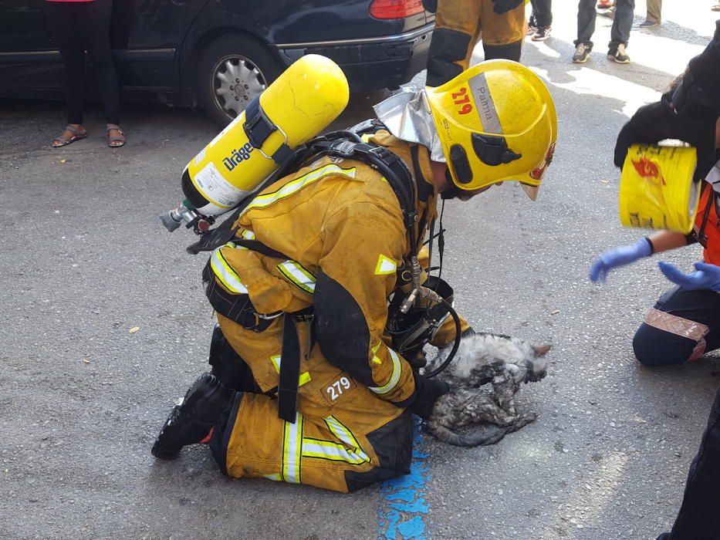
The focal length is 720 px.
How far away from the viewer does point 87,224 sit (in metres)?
4.45

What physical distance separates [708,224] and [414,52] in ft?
9.58

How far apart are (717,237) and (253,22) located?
357cm

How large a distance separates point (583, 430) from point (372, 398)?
2.87 ft

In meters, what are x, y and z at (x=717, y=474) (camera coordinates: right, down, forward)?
(0.91, 0.52, 1.83)

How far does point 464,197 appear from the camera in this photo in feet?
7.83

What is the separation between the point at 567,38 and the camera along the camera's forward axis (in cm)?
809

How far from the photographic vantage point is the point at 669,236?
281cm

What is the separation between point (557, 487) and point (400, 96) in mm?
1461

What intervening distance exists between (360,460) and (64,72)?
4303 mm

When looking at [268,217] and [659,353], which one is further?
[659,353]

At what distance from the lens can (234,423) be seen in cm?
254

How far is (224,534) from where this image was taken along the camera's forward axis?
239 centimetres

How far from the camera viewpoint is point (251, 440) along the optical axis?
8.25ft

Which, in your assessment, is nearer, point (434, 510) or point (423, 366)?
point (434, 510)

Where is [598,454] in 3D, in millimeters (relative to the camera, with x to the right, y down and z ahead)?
(888, 688, 2676)

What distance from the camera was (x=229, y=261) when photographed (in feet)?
7.81

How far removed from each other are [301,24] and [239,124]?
294cm

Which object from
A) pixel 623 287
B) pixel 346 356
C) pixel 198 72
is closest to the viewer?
pixel 346 356

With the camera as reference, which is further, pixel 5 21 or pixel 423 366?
pixel 5 21

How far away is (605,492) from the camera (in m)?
2.51

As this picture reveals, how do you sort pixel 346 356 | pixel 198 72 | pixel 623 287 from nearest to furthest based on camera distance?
1. pixel 346 356
2. pixel 623 287
3. pixel 198 72

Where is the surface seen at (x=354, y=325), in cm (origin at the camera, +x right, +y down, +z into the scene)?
(-2, 17, 223)
